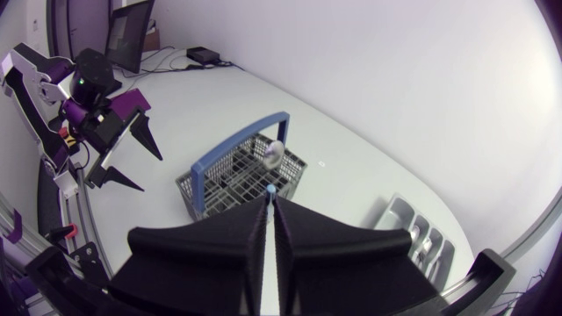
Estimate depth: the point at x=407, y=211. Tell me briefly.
About 0.437 meters.
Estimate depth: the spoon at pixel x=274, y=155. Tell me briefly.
About 0.298 meters.
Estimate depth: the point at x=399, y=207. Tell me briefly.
About 0.456 meters.
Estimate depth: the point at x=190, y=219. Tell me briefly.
About 0.389 meters.
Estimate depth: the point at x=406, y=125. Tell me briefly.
About 0.606 meters.
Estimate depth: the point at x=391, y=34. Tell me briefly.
About 0.502 meters.
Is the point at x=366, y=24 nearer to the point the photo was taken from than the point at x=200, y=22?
yep
